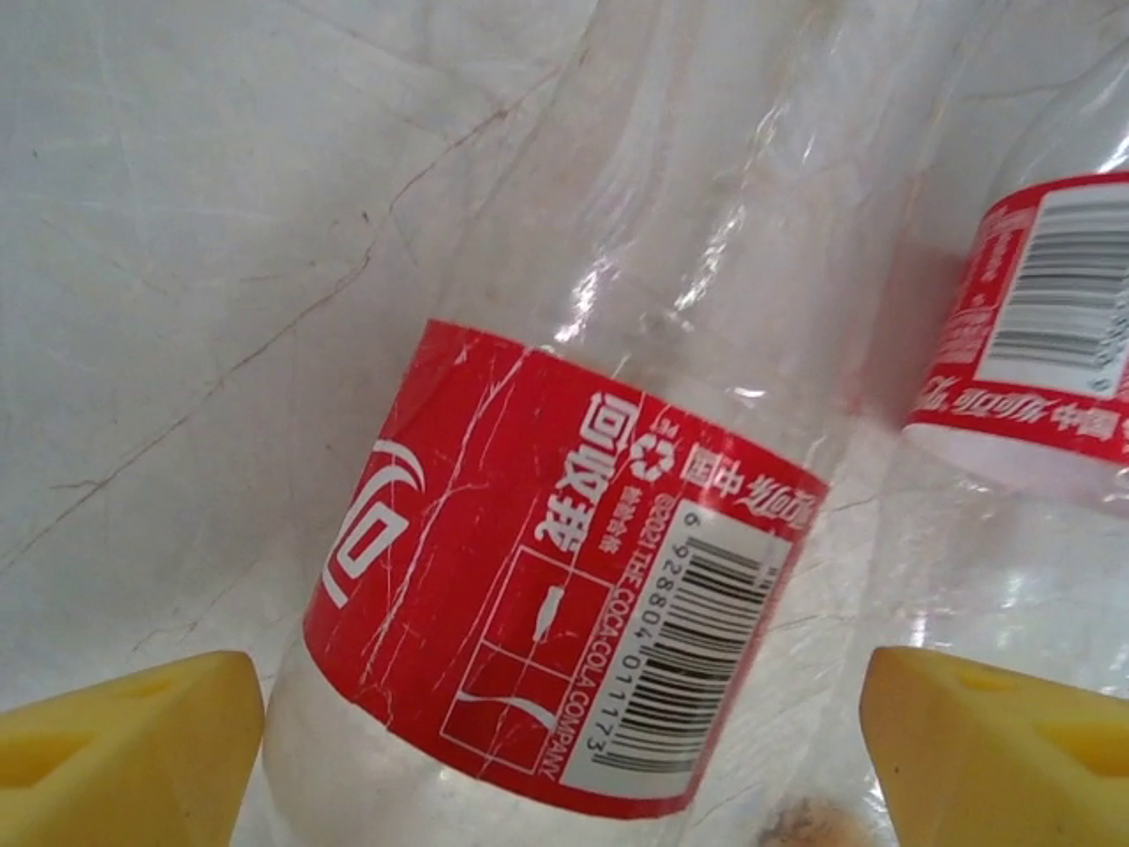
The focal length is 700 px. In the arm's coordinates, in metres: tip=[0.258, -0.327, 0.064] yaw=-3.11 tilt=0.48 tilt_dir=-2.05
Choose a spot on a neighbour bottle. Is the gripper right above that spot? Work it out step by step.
Neighbour bottle: at (1031, 336)
Spot straight below the gripper: (560, 687)
Gap right in the image: about 0.079 m
Gap up in the image: about 0.049 m
Image right, in the arm's axes = (cos(yaw), sin(yaw)) = (cos(-3.11), sin(-3.11)) = (-1.000, -0.032)
Image up, in the arm's axes = (-sin(yaw), cos(yaw)) = (0.032, -1.000)
Move = gap right * image right + gap up * image up = 0.079 * (-1.000, -0.032) + 0.049 * (0.032, -1.000) = (-0.077, -0.052) m
Goal = tip + move = (0.258, -0.327) + (-0.077, -0.052) = (0.181, -0.379) m
Length of the move = sqrt((-0.077)^2 + (-0.052)^2) = 0.093 m
Lined up (within 0.02 m)? 0.093 >= 0.02, so no
